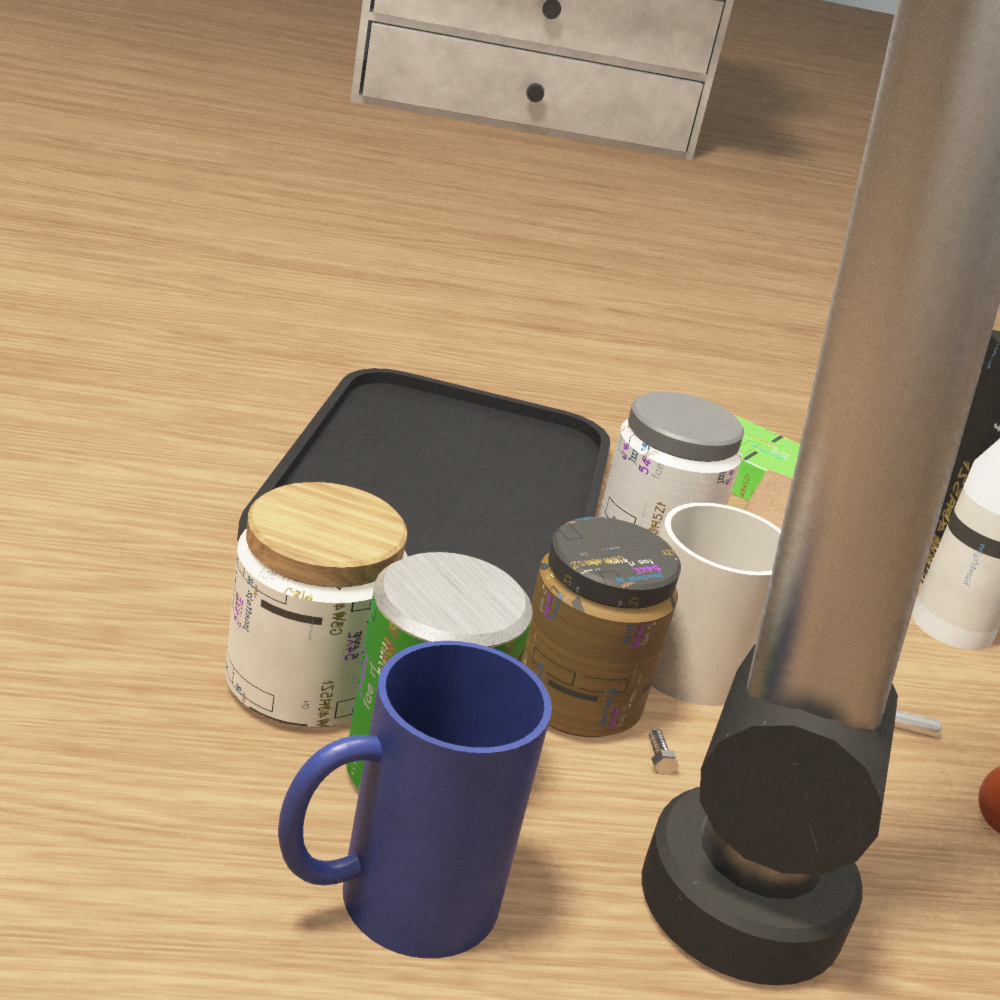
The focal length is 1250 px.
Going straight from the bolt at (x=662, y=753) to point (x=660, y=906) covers 4.2 inches.
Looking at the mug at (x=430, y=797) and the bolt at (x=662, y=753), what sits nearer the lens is the mug.
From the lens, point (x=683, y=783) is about 25.9 inches away.
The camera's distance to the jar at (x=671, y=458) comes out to 31.8 inches.
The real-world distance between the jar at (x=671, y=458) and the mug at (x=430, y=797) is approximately 14.8 inches.
